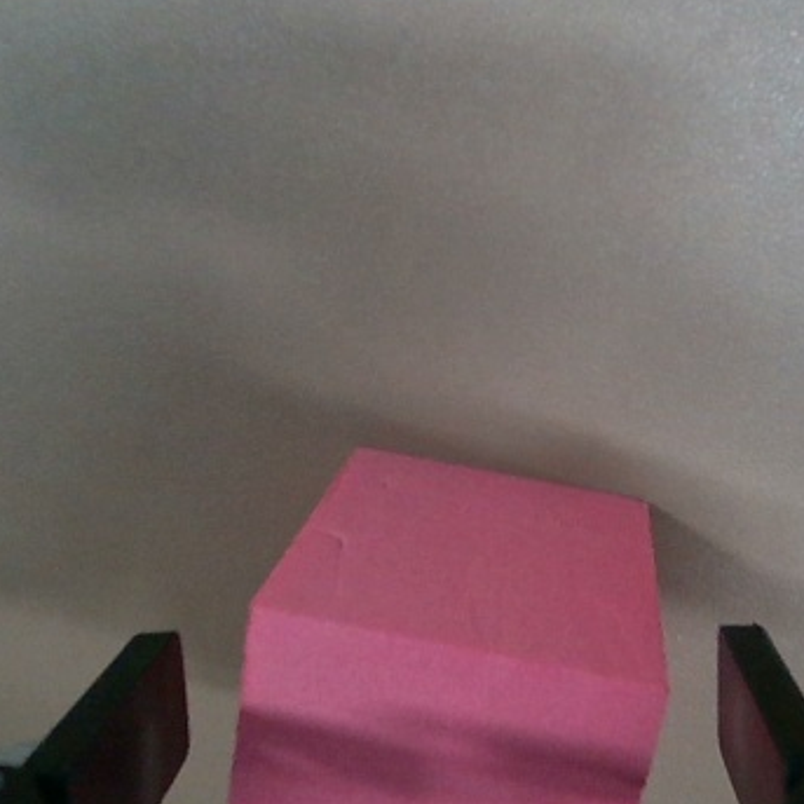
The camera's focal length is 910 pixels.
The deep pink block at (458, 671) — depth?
0.120 m
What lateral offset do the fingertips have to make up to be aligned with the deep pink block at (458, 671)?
Right 0.003 m
